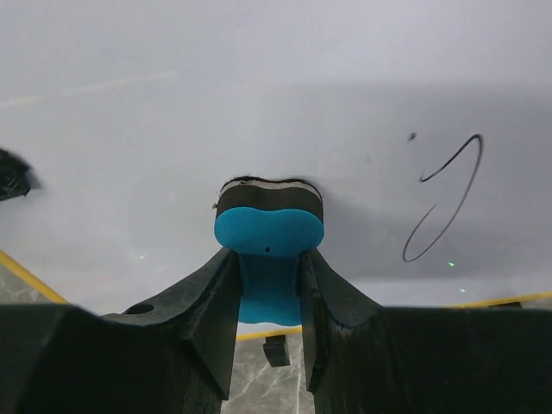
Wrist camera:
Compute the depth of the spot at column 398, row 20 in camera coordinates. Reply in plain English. The spot at column 398, row 20 has a depth from the camera of 9.0 cm.
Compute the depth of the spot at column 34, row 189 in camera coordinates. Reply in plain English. The spot at column 34, row 189 has a depth from the camera of 12.1 cm.
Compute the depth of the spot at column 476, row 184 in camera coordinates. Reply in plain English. The spot at column 476, row 184 has a depth from the camera of 13.1 cm.
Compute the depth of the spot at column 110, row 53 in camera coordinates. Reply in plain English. The spot at column 110, row 53 has a depth from the camera of 8.9 cm.
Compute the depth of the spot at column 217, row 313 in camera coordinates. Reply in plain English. The spot at column 217, row 313 has a depth from the camera of 8.8 cm.
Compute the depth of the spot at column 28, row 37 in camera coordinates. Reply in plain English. The spot at column 28, row 37 has a depth from the camera of 8.7 cm.
